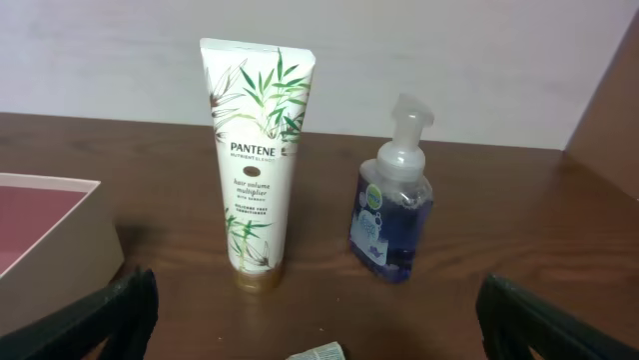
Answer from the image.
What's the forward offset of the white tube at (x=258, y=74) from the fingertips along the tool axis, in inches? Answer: 5.8 in
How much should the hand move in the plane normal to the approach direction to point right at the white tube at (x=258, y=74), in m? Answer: 0.039 m left, 0.045 m up
